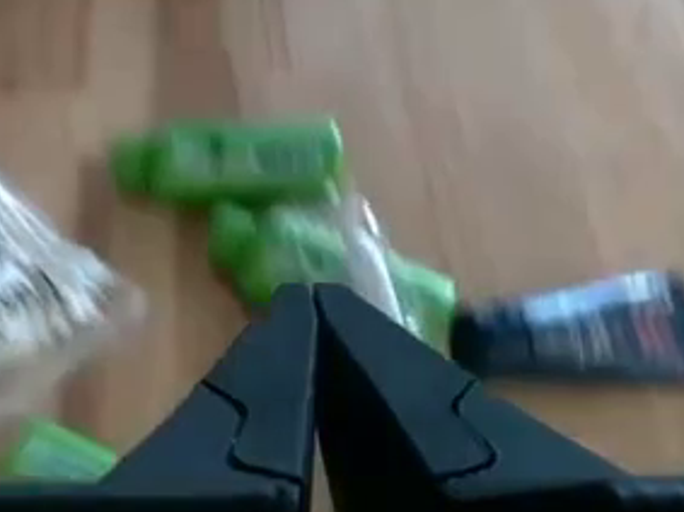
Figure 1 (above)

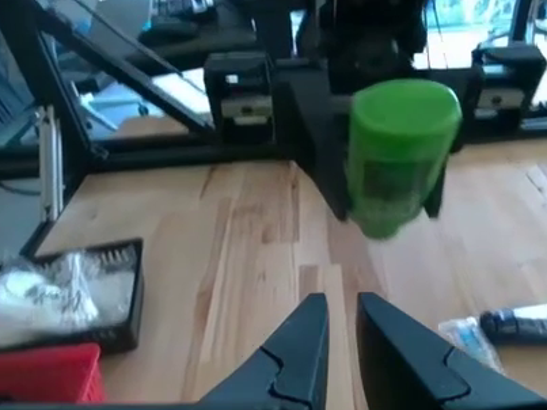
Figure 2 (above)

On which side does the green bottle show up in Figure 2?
Right
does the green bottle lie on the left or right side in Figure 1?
Left
